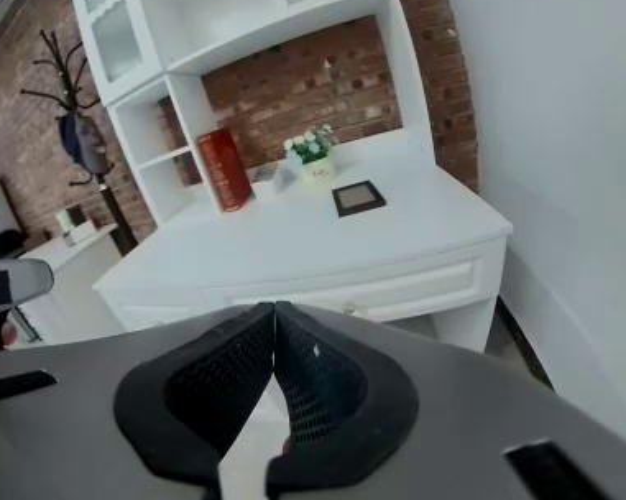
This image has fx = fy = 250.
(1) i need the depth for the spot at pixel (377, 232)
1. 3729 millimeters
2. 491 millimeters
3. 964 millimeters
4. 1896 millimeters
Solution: 2
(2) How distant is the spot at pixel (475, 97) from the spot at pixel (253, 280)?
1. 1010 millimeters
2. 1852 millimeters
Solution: 1
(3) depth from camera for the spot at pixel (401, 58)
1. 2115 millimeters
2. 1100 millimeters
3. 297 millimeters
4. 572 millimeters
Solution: 4
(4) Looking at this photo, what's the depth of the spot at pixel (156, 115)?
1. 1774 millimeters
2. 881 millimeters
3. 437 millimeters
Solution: 2
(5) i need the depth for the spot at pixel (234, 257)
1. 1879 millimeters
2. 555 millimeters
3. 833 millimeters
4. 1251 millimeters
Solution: 2
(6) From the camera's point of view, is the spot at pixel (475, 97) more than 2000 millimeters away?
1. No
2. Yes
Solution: 1
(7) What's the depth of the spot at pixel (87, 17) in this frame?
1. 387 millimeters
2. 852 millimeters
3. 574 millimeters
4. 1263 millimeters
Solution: 1
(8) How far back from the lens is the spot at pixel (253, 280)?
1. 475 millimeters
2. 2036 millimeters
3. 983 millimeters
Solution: 1
